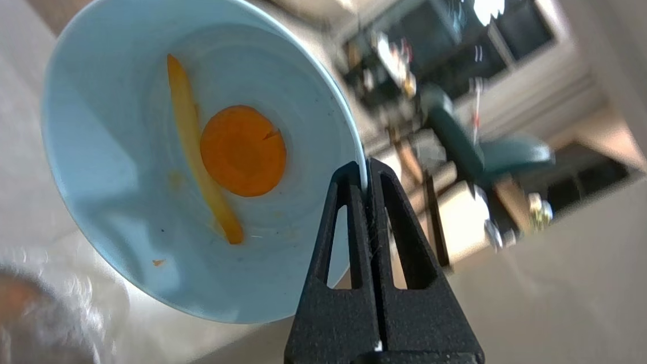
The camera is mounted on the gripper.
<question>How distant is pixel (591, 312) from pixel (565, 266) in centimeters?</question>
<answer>9.9 cm</answer>
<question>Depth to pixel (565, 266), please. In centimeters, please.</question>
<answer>54.3 cm</answer>
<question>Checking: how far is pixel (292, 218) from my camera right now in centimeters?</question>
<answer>18.8 cm</answer>
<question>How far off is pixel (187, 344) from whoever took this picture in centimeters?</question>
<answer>70.5 cm</answer>
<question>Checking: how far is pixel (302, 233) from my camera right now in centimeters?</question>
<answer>18.5 cm</answer>
